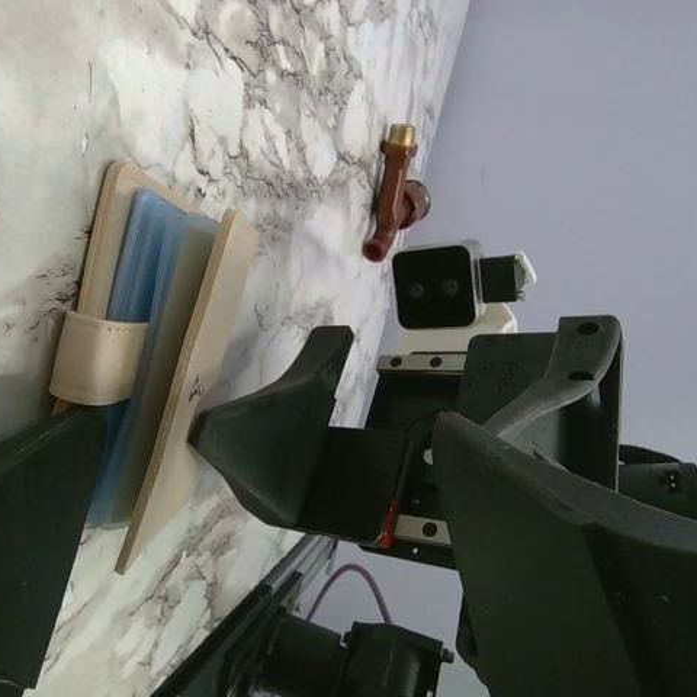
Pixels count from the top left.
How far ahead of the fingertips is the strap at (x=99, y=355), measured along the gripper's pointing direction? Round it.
1 cm
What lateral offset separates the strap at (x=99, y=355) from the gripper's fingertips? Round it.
4 cm left
